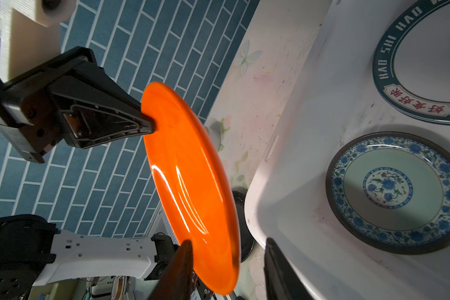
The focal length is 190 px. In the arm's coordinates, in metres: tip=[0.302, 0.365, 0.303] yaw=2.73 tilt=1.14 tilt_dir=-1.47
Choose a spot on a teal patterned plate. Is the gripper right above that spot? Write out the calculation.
Teal patterned plate: pixel (401, 192)
Going straight down, the gripper lands at: (363, 241)
Gap right in the image ≈ 0.057 m
Gap up in the image ≈ 0.055 m
Image right, in the arm's axes = (cos(yaw), sin(yaw)) = (cos(2.73), sin(2.73)) = (-0.916, 0.400)
Image up, in the arm's axes = (-sin(yaw), cos(yaw)) = (-0.400, -0.916)
Move = gap right × image right + gap up × image up = 0.057 × (-0.916, 0.400) + 0.055 × (-0.400, -0.916) = (-0.074, -0.028) m
Goal = tip + move = (0.302, 0.365) + (-0.074, -0.028) = (0.228, 0.337) m
Distance to move = √((-0.074)² + (-0.028)²) = 0.079 m
Lined up (within 0.02 m)? 0.079 ≥ 0.02, so no
